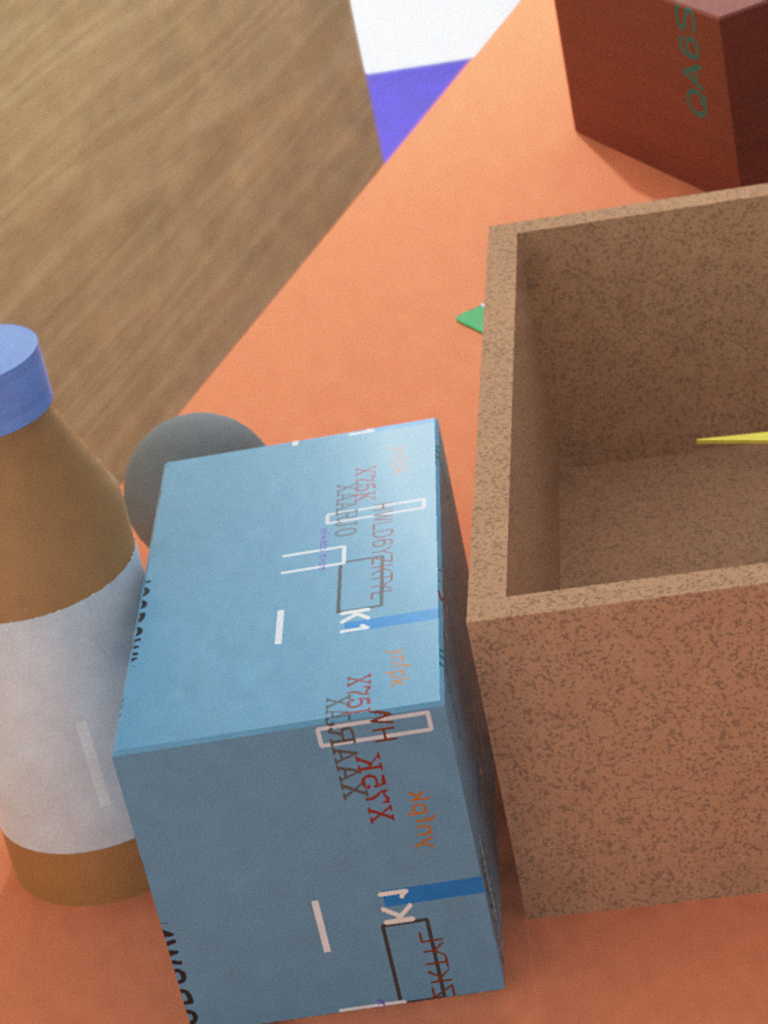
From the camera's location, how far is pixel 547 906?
1.745ft

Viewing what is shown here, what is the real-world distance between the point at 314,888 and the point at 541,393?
0.21 metres

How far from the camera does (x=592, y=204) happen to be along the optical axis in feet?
2.84

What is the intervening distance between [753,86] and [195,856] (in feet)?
1.36

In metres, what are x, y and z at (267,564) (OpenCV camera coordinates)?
(-0.025, 0.011, 0.541)

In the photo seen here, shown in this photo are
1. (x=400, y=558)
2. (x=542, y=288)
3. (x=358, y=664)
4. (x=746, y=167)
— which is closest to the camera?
(x=358, y=664)

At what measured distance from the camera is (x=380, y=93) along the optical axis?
367.3 centimetres

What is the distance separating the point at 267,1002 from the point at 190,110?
1.04 metres

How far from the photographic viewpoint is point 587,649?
50.0cm

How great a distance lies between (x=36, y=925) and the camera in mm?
565

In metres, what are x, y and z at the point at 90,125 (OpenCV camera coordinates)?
(-0.162, -0.213, 1.386)

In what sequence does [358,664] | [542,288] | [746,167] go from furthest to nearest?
[746,167] > [542,288] > [358,664]

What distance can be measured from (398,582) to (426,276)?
33.0 centimetres

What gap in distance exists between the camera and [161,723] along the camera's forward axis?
0.49 m

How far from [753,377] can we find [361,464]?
0.501ft

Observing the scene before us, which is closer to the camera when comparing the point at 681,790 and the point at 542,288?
the point at 681,790

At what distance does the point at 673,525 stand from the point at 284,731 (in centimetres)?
20.3

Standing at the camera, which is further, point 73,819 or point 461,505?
point 461,505

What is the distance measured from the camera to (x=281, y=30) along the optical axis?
1619 millimetres

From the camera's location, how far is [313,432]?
755 mm

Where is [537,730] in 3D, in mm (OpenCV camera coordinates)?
(31, 44, 510)

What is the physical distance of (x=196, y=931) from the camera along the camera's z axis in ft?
1.67

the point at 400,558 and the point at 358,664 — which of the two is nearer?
the point at 358,664
